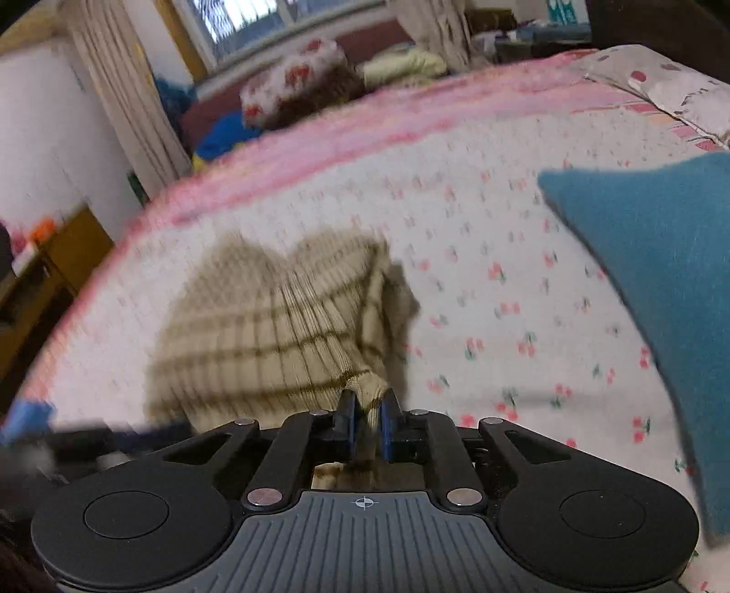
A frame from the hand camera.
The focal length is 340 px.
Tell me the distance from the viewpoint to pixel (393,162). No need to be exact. 47 cm
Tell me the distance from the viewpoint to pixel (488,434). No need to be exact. 8 cm
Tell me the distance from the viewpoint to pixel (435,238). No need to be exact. 31 cm
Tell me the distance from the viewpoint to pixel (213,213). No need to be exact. 62 cm
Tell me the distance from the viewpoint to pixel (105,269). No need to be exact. 79 cm
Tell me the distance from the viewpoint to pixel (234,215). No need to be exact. 56 cm
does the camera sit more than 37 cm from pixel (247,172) yes
